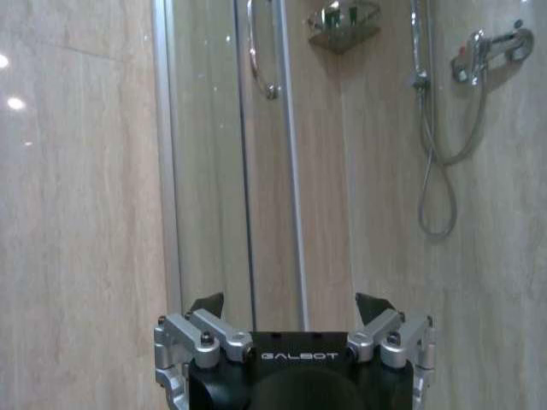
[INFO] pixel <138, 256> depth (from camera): 73.8 cm.
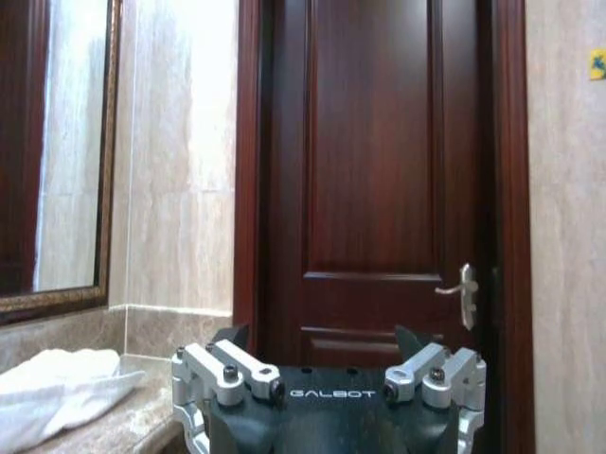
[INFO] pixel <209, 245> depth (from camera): 98.4 cm.
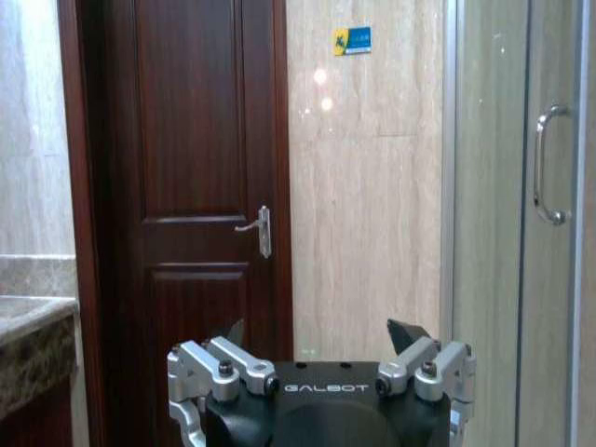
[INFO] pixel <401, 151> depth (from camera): 98.9 cm.
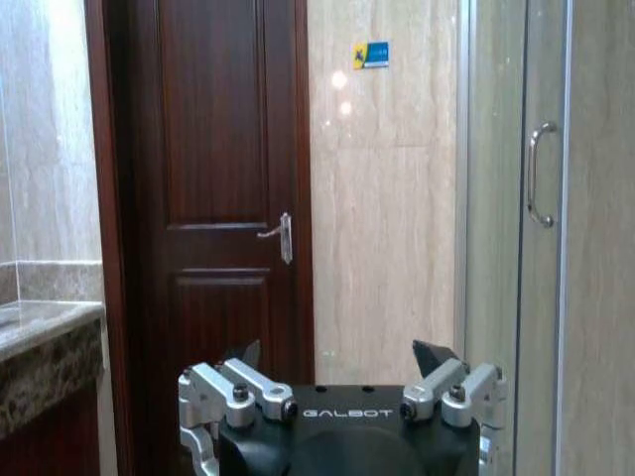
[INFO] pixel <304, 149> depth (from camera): 113.8 cm.
